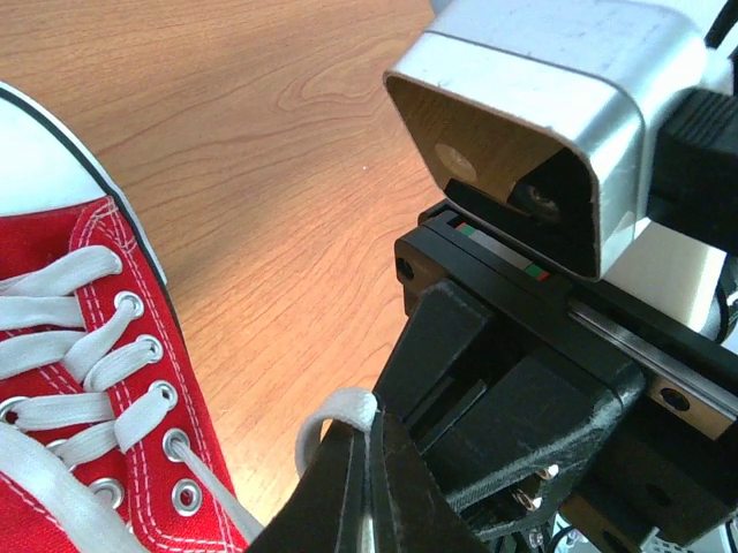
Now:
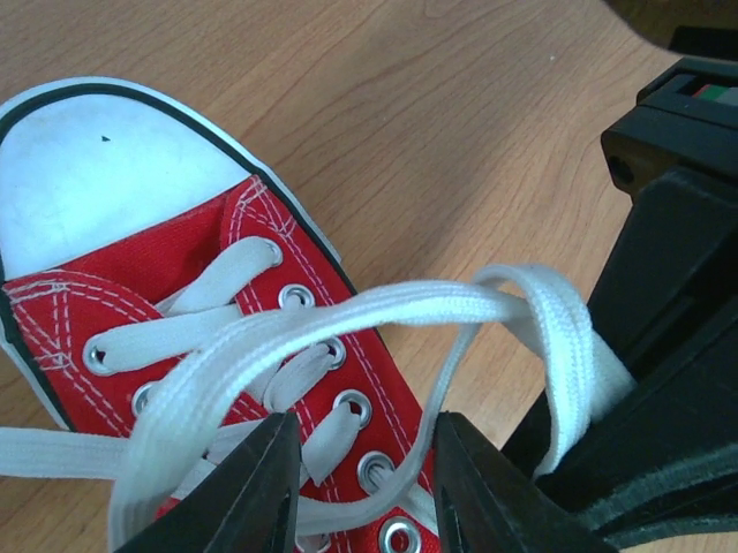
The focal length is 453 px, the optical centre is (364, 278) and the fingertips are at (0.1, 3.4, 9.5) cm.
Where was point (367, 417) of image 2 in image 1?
[174, 403]
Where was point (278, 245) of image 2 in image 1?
[119, 258]
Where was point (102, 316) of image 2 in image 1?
out of view
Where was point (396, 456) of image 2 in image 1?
[192, 435]
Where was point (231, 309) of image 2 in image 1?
[69, 300]
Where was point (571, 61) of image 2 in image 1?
[377, 174]
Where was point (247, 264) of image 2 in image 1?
[91, 267]
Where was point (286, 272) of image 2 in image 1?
[123, 281]
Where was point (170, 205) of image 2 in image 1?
[28, 202]
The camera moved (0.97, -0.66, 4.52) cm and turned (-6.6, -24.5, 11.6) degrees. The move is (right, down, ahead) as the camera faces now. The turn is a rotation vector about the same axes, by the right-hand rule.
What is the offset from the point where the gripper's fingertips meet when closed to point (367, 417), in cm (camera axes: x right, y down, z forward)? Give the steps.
Match in image 1: (174, 403)
Lens distortion: small
Corrected for the turn = (174, 403) rotated by (6.6, 24.5, -11.6) degrees = (400, 355)
Shift in y = 355 − 417 = -62 px
Pixels from centre = 355 − 278 = 77 px
Depth = (focal length × move down − pixels from centre × move ahead) ÷ shift = (453 × (-0.66) − 77 × 4.52) ÷ (-62) = (-298.98 − 348.04) ÷ (-62) = -647.02 ÷ (-62) = 10.4 cm
Right of the camera = (x − centre x) × depth ÷ focal length = (367 − 364) × 10.4 ÷ 453 = 0.1 cm
Down from the camera = (y − centre y) × depth ÷ focal length = (417 − 278) × 10.4 ÷ 453 = 3.2 cm
Offset = (right, down, depth) − fingertips = (0.1, 3.2, 10.4) − (0.1, 3.4, 9.5) = (0.0, -0.2, 0.9) cm
If I closed now, would that point be between the fingertips? maybe
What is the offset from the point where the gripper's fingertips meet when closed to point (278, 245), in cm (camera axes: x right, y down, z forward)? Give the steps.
Match in image 1: (119, 258)
Lens distortion: small
Corrected for the turn = (119, 258) rotated by (6.6, 24.5, -11.6) degrees = (327, 236)
Shift in x = 327 − 278 = 49 px
Pixels from centre = 327 − 364 = -37 px
Depth = (focal length × move right − pixels from centre × move ahead) ÷ shift = (453 × 0.97 − (-37) × 4.52) ÷ 49 = (439.41 − (-167.24)) ÷ 49 = 606.65 ÷ 49 = 12.4 cm
Right of the camera = (x − centre x) × depth ÷ focal length = (278 − 364) × 12.4 ÷ 453 = -2.4 cm
Down from the camera = (y − centre y) × depth ÷ focal length = (245 − 278) × 12.4 ÷ 453 = -0.9 cm
Offset = (right, down, depth) − fingertips = (-2.4, -0.9, 12.4) − (0.1, 3.4, 9.5) = (-2.5, -4.3, 2.9) cm
If I closed now, would that point be between the fingertips? no
